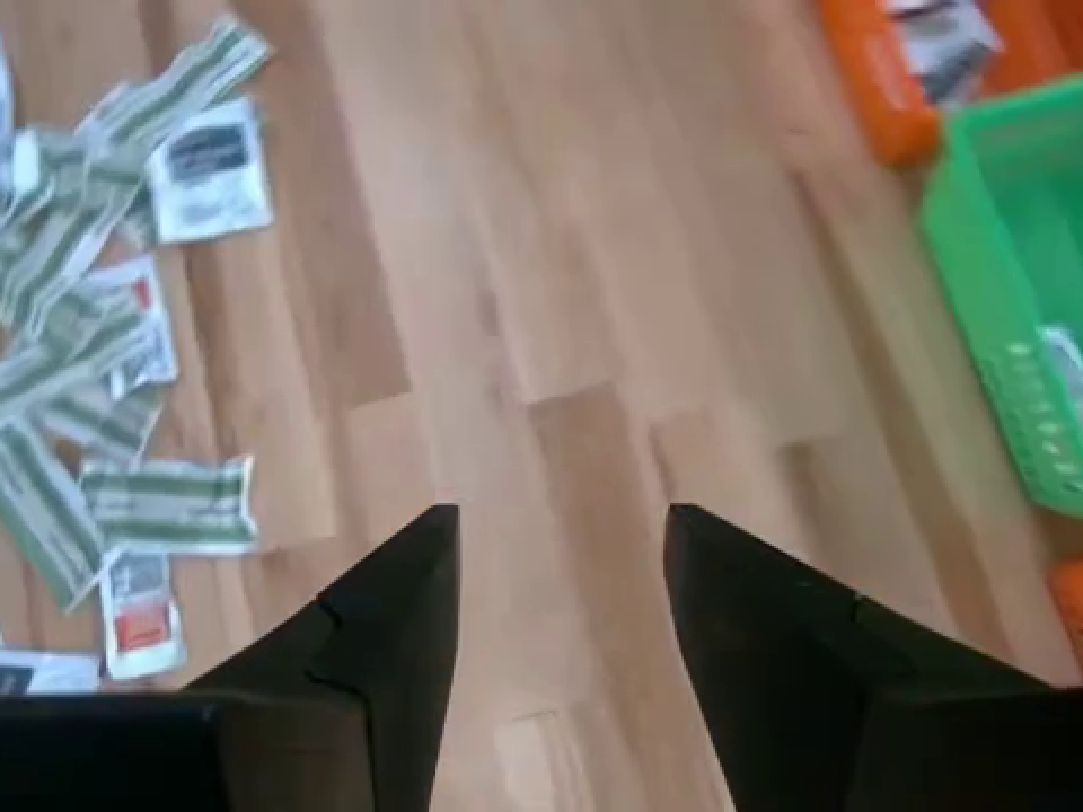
> Which way, right or left, should the robot turn its wrist to bring the green-striped packet near (25,481) to the middle of the picture?
A: right
B: left
B
> To move the pale-green bandage strip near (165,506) farther from the frame's centre, would a left or right pan of the camera help?
A: right
B: left
A
